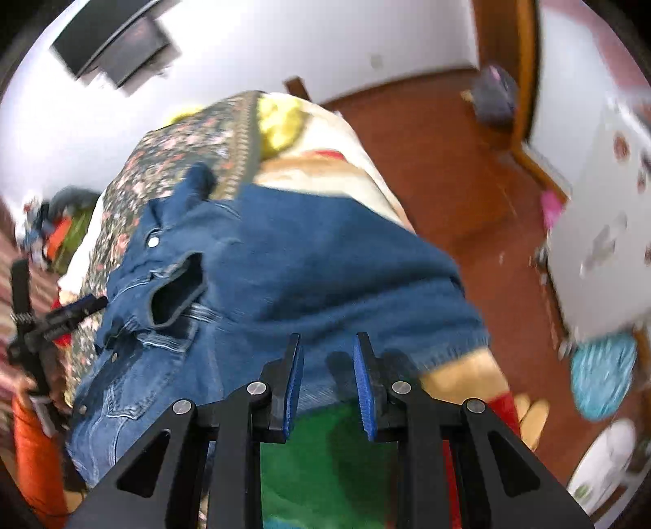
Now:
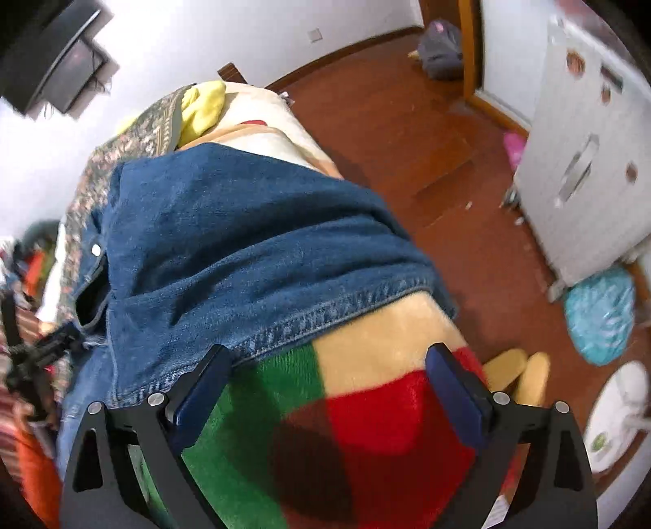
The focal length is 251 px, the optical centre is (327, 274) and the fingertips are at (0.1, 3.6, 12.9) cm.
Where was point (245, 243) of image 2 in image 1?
[368, 295]
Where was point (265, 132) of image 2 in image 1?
[359, 176]
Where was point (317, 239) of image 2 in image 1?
[417, 299]
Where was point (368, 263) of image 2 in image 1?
[449, 323]
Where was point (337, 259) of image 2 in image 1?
[429, 317]
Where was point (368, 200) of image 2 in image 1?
[452, 266]
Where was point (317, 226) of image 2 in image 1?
[418, 288]
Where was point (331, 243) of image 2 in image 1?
[426, 304]
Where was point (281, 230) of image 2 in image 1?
[394, 288]
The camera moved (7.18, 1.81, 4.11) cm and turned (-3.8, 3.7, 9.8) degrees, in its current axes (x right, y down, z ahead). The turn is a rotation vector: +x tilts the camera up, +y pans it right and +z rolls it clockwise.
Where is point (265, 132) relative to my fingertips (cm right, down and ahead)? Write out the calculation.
In image 1: (359, 176)
Lens distortion: too large to triangulate
Depth by eye ~ 25.6 cm
Right of the camera ~ -7.4 cm
Down from the camera ~ -16.9 cm
From the fingertips = (right, down, depth) - fingertips = (-7.4, -16.9, 25.6) - (0.1, 3.6, 12.9) = (-7.5, -20.5, 12.7) cm
Between the fingers? no
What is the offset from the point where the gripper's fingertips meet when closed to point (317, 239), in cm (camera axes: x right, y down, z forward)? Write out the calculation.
In image 1: (417, 299)
Lens distortion: too large to triangulate
Depth by eye ~ 14.8 cm
Right of the camera = (x - centre x) * depth / focal length = (317 - 327) * 14.8 / 251 = -0.6 cm
Down from the camera = (y - centre y) * depth / focal length = (239 - 274) * 14.8 / 251 = -2.1 cm
From the fingertips = (right, down, depth) - fingertips = (-0.6, -2.1, 14.8) - (0.1, 3.6, 12.9) = (-0.7, -5.7, 1.9) cm
Between the fingers? no
